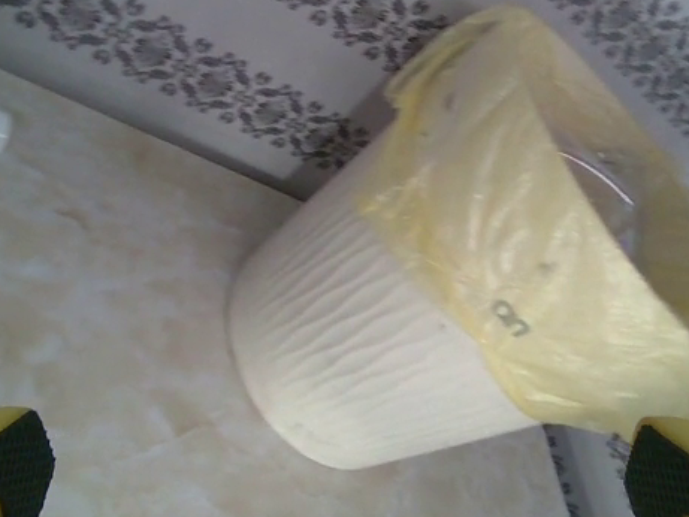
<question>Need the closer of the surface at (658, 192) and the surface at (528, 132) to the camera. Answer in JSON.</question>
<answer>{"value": "surface at (528, 132)"}</answer>
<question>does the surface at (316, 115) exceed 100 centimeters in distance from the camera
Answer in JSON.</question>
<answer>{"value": false}</answer>
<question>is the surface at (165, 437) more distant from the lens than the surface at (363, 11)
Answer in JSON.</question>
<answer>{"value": false}</answer>
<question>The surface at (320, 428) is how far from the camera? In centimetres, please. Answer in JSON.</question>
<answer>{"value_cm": 43.7}</answer>
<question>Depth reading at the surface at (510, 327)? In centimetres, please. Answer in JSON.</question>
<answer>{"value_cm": 31.0}</answer>
